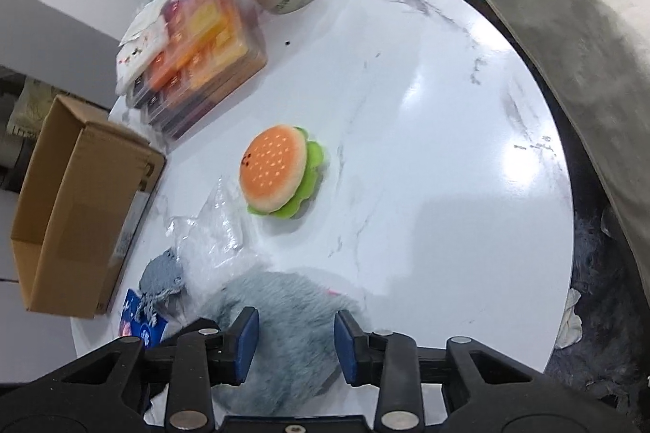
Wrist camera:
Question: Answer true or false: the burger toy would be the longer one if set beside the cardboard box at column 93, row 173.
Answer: False

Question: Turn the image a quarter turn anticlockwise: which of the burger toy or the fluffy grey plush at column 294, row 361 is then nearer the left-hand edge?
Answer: The burger toy

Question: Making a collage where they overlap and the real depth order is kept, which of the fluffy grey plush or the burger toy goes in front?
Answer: The fluffy grey plush

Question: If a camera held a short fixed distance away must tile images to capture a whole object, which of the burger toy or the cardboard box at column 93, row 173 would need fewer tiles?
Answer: The burger toy

